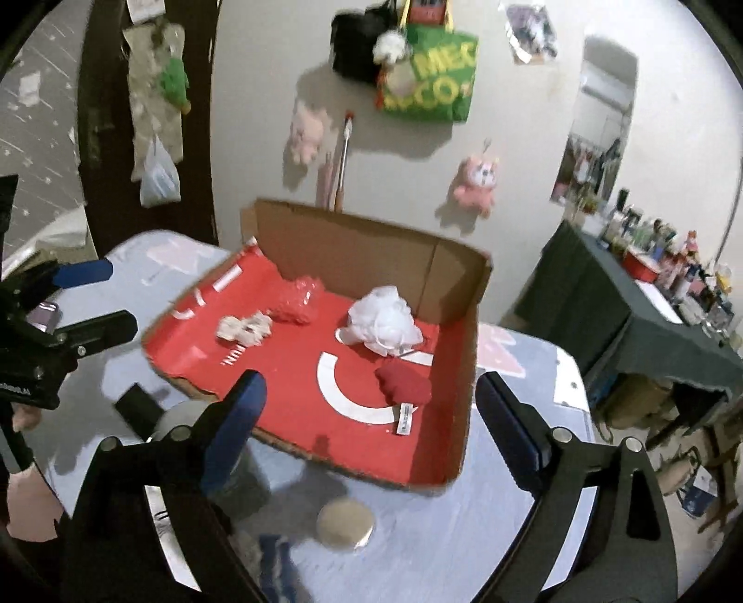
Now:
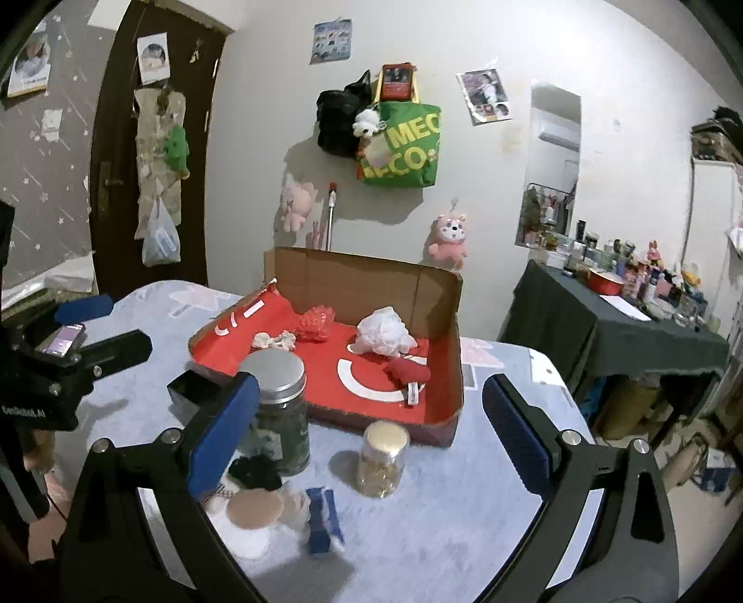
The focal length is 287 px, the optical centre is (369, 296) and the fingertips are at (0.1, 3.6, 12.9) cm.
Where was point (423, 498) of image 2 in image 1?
[393, 559]
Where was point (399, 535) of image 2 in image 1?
[356, 596]
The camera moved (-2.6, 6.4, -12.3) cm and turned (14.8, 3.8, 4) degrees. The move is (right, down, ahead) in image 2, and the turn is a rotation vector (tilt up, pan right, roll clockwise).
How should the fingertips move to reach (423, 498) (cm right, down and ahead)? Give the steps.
Same point in image 1: (393, 559)
Lens distortion: too large to triangulate
Depth by eye ≈ 23.2 cm
Right of the camera ≈ 5.5 cm
Down from the camera ≈ 20.3 cm
Offset = (right, down, depth) − fingertips = (5.5, 20.3, 23.2) − (0.1, 3.6, 12.9) = (5.4, 16.7, 10.3) cm
Is that point where the fingertips would close? no
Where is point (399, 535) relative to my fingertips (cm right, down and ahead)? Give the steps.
Same point in image 1: (356, 596)
Lens distortion: too large to triangulate
Depth by eye ≈ 19.1 cm
Right of the camera ≈ 2.7 cm
Down from the camera ≈ 21.8 cm
Offset = (right, down, depth) − fingertips = (2.7, 21.8, 19.1) − (0.1, 3.6, 12.9) = (2.6, 18.2, 6.2) cm
Is that point where the fingertips would close? no
